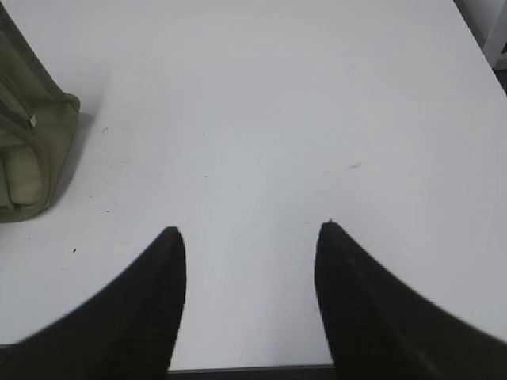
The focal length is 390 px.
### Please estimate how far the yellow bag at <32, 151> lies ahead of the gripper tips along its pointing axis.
26.9 cm

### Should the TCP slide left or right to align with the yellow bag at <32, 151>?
Left

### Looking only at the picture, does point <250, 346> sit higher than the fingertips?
No

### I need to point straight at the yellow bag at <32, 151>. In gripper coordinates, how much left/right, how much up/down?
21.2 cm left / 6.5 cm down

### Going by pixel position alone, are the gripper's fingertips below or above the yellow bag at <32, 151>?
Below

